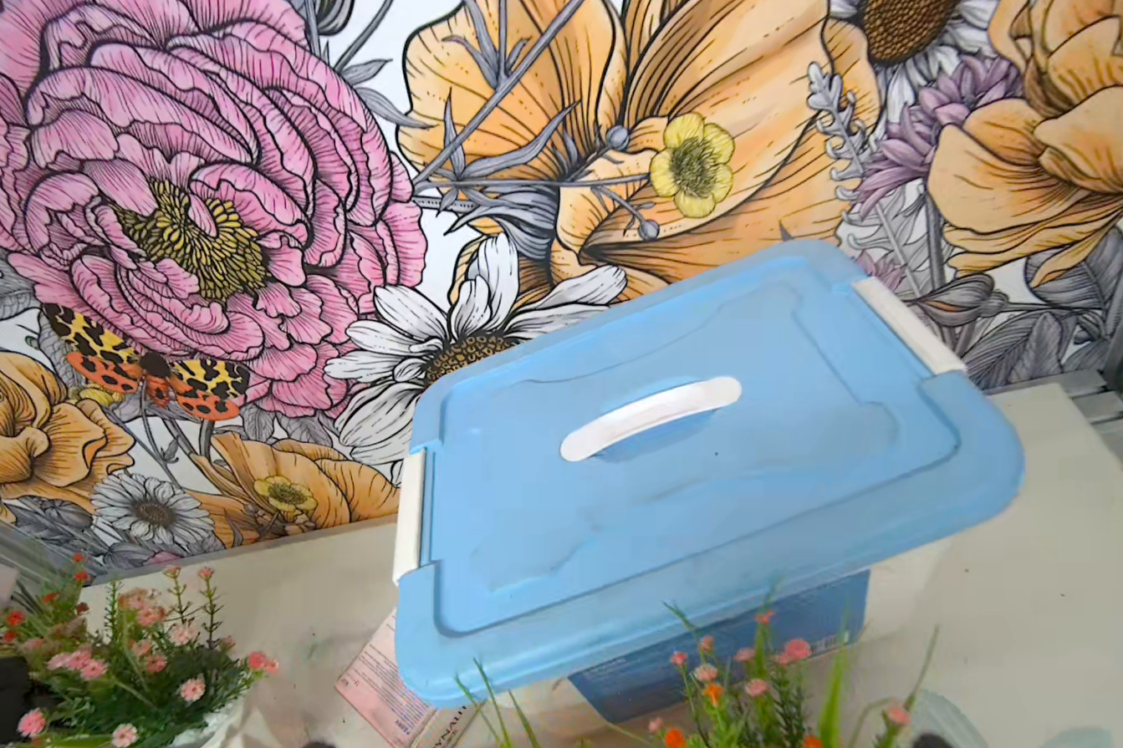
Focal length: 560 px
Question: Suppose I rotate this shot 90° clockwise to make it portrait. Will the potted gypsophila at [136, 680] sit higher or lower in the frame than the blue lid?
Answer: Higher

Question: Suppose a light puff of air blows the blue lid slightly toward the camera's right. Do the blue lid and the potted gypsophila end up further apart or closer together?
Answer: Further apart

